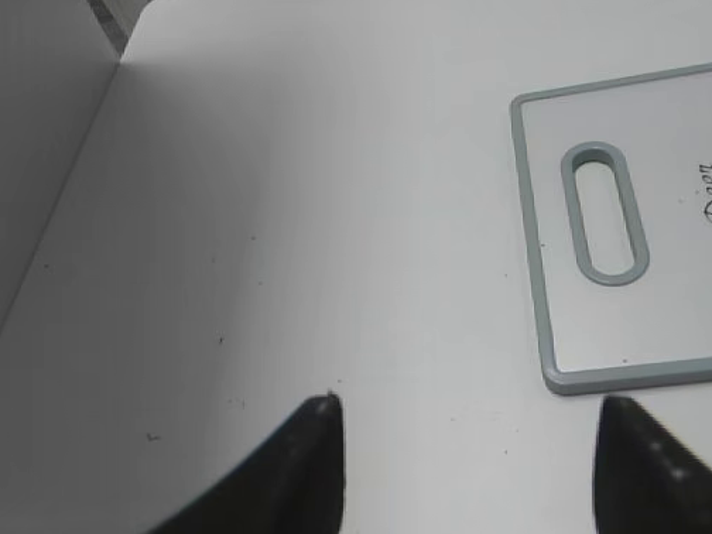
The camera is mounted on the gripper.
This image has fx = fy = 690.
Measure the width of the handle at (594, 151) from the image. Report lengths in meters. ~0.04 meters
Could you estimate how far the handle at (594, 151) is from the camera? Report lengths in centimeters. ~44 centimeters
